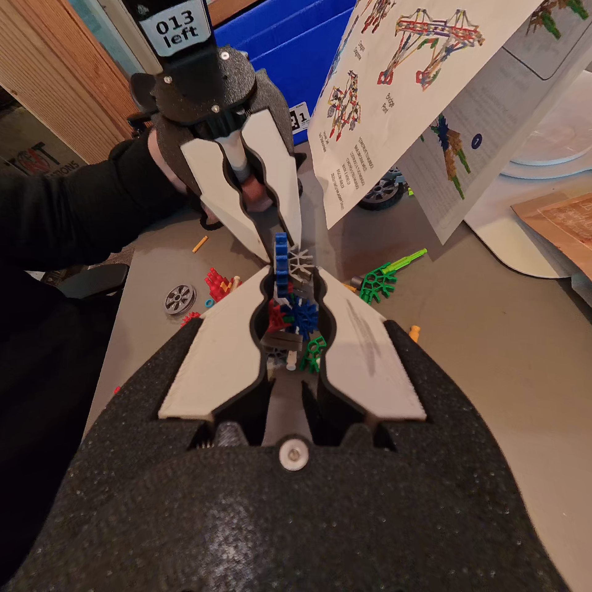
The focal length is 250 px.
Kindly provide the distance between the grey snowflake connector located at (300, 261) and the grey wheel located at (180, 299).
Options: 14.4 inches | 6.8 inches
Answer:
6.8 inches
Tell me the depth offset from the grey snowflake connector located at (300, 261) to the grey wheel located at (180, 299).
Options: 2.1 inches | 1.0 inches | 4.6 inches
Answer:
4.6 inches
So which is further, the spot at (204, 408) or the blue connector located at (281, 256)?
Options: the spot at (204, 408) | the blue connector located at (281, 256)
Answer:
the blue connector located at (281, 256)
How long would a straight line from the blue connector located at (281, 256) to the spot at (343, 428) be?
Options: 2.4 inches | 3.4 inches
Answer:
3.4 inches
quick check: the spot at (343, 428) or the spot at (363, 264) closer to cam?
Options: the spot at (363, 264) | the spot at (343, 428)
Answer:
the spot at (343, 428)
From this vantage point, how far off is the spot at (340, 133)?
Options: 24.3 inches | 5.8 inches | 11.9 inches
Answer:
5.8 inches
